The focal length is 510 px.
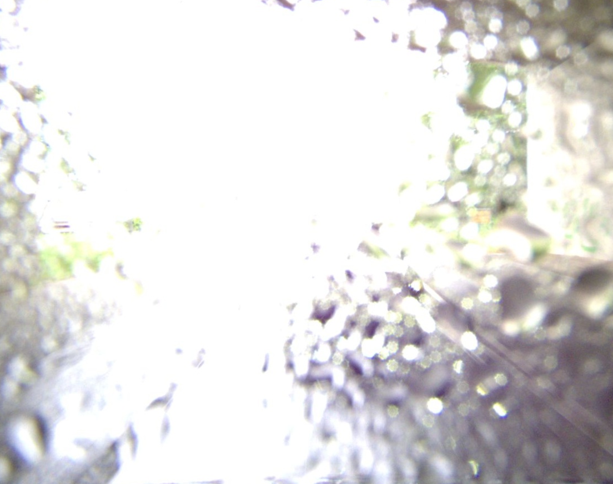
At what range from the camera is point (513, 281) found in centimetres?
1201

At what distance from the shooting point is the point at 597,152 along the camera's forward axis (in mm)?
14238

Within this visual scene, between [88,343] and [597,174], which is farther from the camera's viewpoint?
[597,174]

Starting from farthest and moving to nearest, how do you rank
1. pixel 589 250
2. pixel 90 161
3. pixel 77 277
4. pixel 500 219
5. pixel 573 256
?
pixel 500 219, pixel 90 161, pixel 573 256, pixel 589 250, pixel 77 277

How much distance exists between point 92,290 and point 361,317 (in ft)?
25.2

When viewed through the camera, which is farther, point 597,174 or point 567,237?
point 567,237

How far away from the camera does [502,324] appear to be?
7612 millimetres

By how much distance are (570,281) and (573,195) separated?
6.11m

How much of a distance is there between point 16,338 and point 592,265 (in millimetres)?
13547

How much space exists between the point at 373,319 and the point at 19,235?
807 cm

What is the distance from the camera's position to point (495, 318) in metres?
7.99

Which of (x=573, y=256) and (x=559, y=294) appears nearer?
(x=559, y=294)

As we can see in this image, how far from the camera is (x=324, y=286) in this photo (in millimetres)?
6221

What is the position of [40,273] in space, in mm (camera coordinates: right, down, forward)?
(-6583, 762, 13038)

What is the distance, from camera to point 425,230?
129 feet

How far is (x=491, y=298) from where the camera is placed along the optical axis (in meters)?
9.78

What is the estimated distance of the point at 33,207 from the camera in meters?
11.0

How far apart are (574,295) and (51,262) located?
41.7ft

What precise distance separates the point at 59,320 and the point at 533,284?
9.72m

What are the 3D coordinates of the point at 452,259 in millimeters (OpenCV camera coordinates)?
(5389, 612, 18078)

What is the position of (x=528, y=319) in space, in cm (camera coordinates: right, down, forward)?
(353, 121, 782)

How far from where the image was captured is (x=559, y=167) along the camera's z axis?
55.1ft

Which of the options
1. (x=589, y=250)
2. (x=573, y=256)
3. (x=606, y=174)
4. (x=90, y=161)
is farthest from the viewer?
(x=90, y=161)
